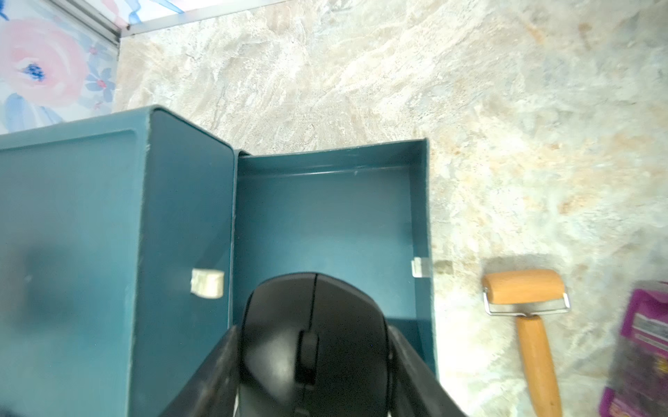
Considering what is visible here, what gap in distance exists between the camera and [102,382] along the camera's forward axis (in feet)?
0.427

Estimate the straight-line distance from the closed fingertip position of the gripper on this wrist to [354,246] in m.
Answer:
0.152

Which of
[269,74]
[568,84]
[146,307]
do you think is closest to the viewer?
[146,307]

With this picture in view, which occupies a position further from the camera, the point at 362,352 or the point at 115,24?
the point at 115,24

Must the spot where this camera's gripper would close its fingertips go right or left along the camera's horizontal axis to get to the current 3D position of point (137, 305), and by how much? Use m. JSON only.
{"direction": "left", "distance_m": 0.098}

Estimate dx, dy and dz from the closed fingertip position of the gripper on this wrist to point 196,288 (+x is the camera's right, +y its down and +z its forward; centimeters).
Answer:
(-8.0, -0.3, 5.5)

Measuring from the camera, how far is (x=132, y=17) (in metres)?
0.459

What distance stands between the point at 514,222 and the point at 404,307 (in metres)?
0.160

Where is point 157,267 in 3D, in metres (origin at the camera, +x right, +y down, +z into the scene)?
(-0.093, 0.031, 0.134)

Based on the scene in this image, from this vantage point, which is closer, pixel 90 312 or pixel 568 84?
pixel 90 312

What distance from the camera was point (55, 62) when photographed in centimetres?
44.2

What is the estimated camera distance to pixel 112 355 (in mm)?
130

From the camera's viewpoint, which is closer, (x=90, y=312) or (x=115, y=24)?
(x=90, y=312)

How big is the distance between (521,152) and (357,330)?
301mm

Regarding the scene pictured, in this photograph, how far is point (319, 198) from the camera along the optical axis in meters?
0.254

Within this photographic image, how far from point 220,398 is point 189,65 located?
0.512 m

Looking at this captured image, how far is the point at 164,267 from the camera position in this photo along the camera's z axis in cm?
13.7

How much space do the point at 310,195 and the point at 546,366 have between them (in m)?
0.281

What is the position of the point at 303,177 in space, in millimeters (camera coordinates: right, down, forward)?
(-19, -33, 261)

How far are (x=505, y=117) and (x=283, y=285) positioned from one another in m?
0.323

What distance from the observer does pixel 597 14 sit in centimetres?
26.1

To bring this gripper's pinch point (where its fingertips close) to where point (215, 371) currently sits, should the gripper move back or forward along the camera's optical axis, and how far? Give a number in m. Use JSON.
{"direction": "back", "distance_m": 0.025}

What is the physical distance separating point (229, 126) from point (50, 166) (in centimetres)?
25.1

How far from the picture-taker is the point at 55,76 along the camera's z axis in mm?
442

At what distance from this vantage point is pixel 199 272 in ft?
0.495

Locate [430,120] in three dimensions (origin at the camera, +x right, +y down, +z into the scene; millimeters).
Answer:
(142, -106, 299)

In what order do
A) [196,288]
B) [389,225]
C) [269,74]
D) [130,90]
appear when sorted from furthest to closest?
[130,90], [269,74], [389,225], [196,288]
